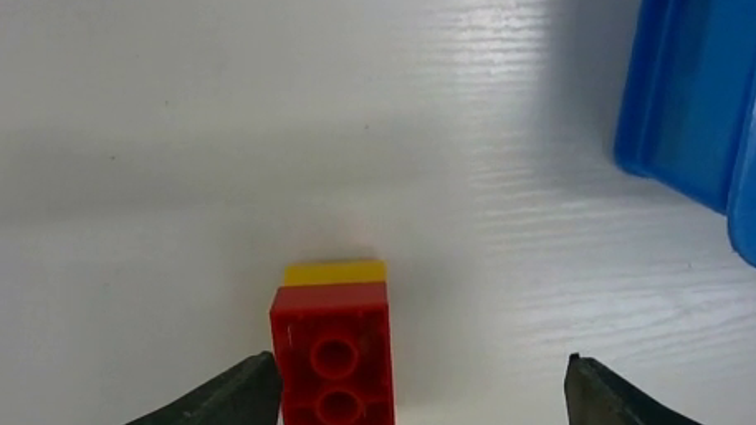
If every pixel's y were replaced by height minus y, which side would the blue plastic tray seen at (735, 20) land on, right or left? Right.
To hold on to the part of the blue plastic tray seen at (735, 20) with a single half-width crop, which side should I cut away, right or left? Left.
